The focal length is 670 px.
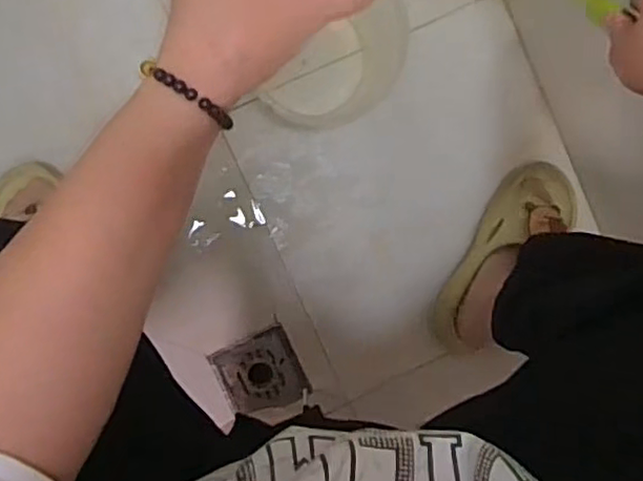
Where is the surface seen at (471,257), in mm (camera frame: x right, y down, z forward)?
(184, 21, 832)

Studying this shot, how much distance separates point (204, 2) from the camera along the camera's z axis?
0.986 feet

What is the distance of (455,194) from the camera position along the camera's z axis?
2.881 feet

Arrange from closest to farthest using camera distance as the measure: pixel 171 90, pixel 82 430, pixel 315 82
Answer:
1. pixel 171 90
2. pixel 82 430
3. pixel 315 82

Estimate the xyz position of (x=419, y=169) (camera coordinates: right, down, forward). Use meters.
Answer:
(0.128, -0.093, 0.880)

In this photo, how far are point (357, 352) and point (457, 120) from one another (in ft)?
1.069

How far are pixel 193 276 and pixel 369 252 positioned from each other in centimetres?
22.7

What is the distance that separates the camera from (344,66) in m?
0.817

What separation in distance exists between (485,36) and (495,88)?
67mm

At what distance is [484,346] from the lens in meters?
0.820

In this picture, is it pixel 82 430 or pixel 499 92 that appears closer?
pixel 82 430

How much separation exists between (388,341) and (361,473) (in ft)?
1.829

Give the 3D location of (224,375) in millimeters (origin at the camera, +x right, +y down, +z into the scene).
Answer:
(-121, 168, 833)

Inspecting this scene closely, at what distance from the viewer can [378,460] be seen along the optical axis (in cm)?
32.8

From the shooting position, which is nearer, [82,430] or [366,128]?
[82,430]

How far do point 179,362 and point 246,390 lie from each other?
94mm

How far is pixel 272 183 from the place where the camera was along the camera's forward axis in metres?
0.842

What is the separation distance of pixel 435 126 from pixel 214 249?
1.069 ft

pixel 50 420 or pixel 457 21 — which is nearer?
pixel 50 420

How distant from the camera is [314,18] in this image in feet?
1.026

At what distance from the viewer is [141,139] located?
0.952 ft

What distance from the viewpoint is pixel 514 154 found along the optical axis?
0.864 meters

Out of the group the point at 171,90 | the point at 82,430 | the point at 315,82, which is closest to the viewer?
the point at 171,90
